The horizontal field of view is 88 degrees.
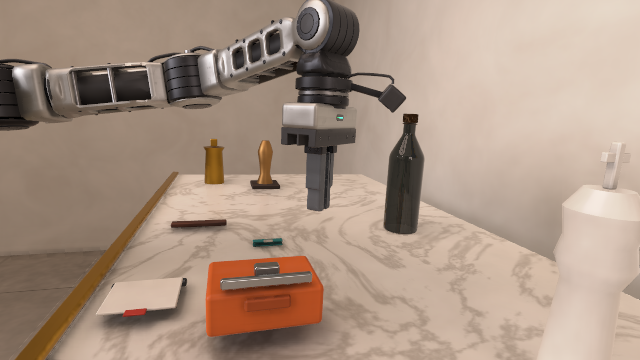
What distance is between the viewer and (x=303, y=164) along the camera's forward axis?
3.005m

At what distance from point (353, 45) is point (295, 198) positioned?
729 mm

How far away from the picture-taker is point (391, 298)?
505 mm

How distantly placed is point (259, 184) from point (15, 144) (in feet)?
7.594

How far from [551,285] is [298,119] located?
1.726 feet

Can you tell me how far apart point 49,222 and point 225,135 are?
4.818ft

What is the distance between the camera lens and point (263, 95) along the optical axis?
110.10 inches

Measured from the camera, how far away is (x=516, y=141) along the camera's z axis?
103.0 centimetres

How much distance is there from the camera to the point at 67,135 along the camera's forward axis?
2472 millimetres

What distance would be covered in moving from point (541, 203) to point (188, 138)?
246.7 centimetres

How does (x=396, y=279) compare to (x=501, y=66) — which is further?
(x=501, y=66)

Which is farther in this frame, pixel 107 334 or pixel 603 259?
pixel 107 334

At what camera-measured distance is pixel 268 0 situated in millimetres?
2667

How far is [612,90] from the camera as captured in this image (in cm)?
77.5

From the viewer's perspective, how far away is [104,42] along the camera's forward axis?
2424 mm

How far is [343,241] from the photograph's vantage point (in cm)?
72.8

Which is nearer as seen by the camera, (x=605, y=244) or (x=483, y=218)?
(x=605, y=244)

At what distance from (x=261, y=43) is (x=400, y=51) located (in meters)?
1.434

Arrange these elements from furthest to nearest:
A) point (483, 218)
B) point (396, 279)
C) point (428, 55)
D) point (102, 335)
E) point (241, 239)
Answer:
point (428, 55), point (483, 218), point (241, 239), point (396, 279), point (102, 335)

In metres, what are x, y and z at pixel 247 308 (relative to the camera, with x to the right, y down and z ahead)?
(-0.077, 0.136, 0.355)

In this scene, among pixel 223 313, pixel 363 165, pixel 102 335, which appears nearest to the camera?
pixel 223 313

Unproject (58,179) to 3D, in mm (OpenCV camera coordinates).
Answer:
(-1960, -4, 2511)

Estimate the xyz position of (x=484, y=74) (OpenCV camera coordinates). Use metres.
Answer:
(0.567, -0.364, 1.155)
